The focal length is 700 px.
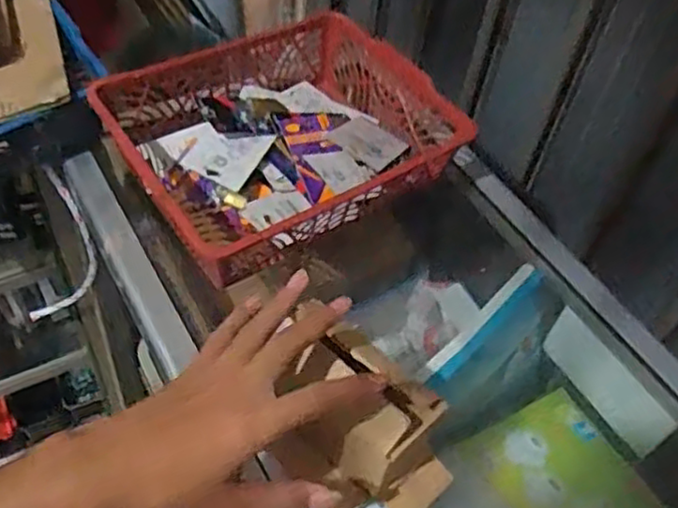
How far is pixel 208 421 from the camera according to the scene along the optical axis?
15.08 inches

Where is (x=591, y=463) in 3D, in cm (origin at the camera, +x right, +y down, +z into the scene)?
(24.2, 20.2, 68.3)

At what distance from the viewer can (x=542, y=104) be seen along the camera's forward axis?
926 millimetres

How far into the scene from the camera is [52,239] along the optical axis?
35.87 inches

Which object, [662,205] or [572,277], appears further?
[662,205]

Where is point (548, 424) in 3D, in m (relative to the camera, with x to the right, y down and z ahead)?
(0.206, 0.169, 0.702)

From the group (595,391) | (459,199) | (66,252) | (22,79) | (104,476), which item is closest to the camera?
(104,476)

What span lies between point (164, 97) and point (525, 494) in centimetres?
50.5

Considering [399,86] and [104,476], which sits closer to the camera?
[104,476]

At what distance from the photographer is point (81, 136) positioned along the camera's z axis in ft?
2.275

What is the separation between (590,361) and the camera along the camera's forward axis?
0.700 metres

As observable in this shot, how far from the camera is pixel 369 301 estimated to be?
833 millimetres

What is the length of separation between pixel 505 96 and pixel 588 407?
17.39 inches

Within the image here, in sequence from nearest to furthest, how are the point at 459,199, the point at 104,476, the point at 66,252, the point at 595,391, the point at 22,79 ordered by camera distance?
the point at 104,476
the point at 22,79
the point at 595,391
the point at 459,199
the point at 66,252

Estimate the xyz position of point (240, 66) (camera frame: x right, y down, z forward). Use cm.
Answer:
(-10.1, -19.1, 71.8)

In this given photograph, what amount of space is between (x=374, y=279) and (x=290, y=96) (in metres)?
0.239

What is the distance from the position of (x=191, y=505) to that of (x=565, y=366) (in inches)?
18.08

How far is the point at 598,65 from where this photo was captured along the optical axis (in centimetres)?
85.0

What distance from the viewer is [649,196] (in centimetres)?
85.5

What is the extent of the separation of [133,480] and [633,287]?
76.8 cm

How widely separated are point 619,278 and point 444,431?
1.321ft

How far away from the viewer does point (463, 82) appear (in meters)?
1.014

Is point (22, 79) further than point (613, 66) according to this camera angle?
No
